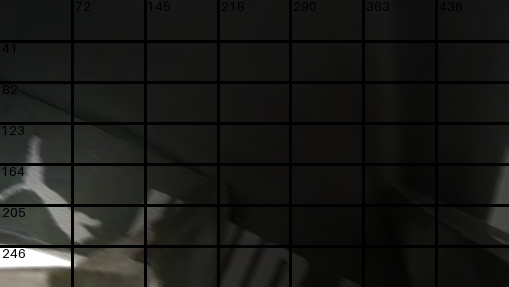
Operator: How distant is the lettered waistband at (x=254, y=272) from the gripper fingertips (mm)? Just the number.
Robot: 29
